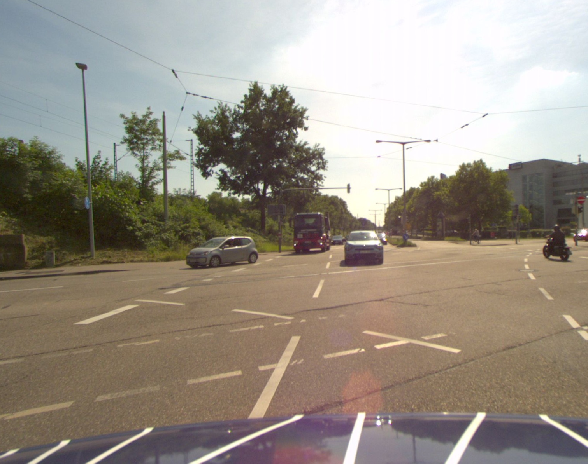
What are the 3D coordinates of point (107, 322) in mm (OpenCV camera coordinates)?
(-3423, 1743, 7602)

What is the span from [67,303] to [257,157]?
132ft

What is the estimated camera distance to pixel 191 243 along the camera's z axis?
82.0ft

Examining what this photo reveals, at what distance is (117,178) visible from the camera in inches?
1228

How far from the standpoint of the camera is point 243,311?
304 inches

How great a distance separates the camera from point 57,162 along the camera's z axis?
24.4 metres

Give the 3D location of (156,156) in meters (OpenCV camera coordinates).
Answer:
(-11.43, -6.58, 34.09)

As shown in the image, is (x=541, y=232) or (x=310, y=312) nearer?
(x=310, y=312)

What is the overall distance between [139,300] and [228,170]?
43111 mm

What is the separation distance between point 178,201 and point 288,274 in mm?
20024

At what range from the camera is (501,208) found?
60.5 meters

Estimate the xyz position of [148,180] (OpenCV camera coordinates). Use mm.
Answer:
(-11515, -4266, 32554)

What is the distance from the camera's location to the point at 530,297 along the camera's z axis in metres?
7.19

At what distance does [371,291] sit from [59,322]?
654 centimetres

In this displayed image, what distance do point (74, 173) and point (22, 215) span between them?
16.7 feet

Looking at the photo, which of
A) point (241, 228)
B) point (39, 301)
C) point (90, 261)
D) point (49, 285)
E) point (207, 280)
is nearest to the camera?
point (39, 301)

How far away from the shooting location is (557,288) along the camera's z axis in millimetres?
7922

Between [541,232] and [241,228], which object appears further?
[541,232]

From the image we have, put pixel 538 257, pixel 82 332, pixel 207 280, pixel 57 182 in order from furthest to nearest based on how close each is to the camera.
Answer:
pixel 57 182
pixel 538 257
pixel 207 280
pixel 82 332

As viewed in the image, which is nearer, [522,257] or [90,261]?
[522,257]

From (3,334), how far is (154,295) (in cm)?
363

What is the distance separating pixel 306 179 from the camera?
1901 inches

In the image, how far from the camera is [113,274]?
17.2m
